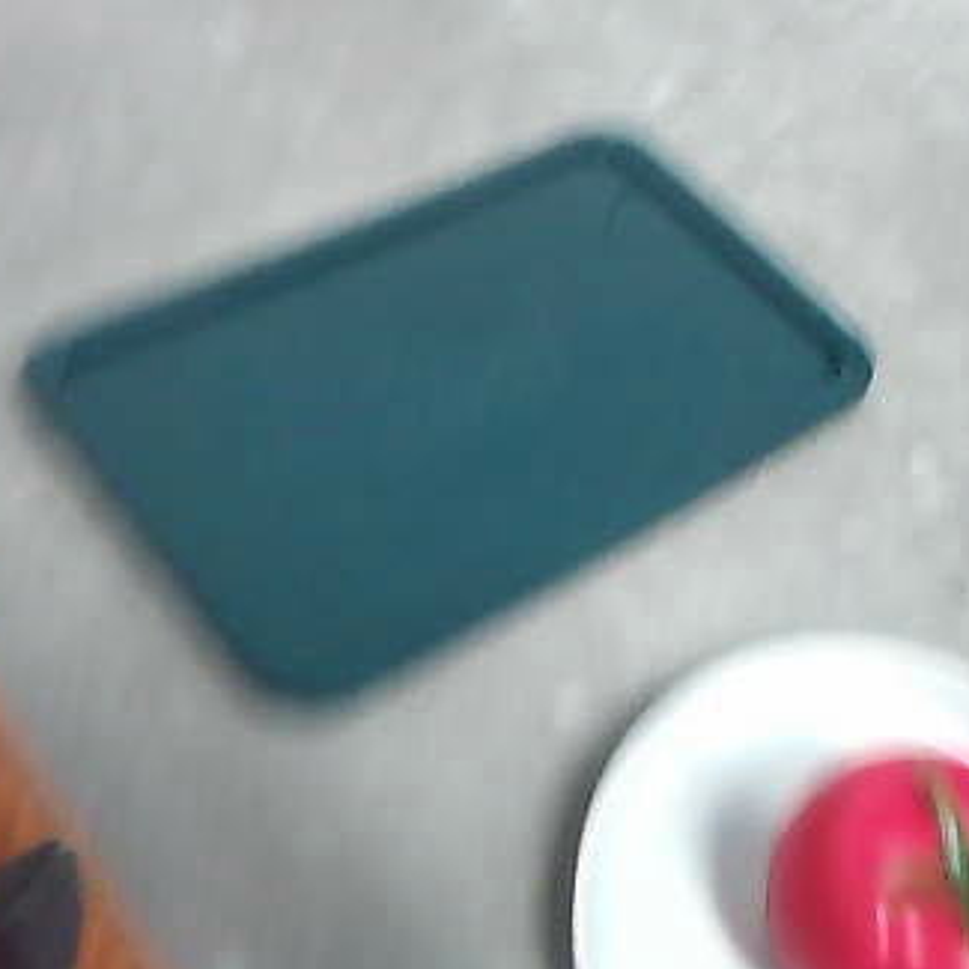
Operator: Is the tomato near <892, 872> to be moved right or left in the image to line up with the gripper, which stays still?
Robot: Left
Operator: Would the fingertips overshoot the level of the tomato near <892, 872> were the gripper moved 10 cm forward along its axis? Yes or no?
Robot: No
